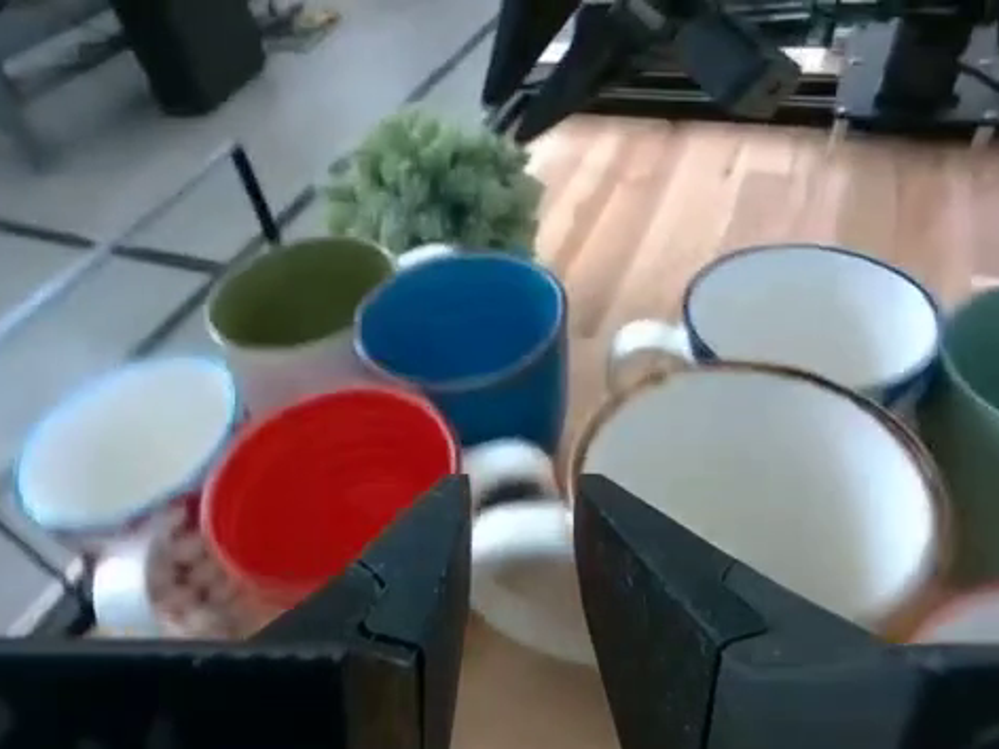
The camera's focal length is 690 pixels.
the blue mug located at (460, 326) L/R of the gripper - Left.
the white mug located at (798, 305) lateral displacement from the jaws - 112 mm to the right.
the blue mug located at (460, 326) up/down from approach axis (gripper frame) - 28 mm down.
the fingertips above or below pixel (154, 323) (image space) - Below.
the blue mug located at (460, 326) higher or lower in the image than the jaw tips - Higher.
